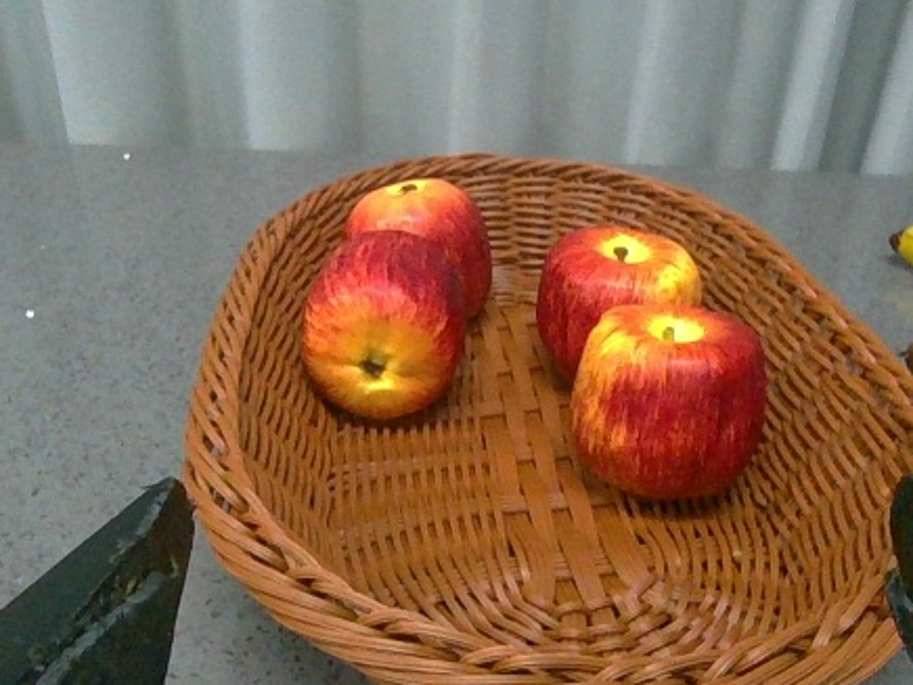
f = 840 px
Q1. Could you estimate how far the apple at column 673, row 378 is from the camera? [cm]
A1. I'd estimate 27.1 cm.

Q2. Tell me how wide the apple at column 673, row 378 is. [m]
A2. Just about 0.065 m.

